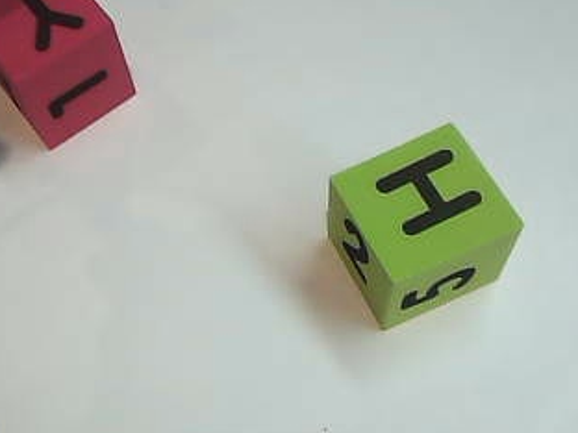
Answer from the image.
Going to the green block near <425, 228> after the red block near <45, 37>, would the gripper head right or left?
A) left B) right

B

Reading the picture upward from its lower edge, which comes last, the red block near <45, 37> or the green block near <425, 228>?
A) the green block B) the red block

B

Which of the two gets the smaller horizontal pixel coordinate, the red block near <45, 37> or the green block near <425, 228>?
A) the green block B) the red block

B

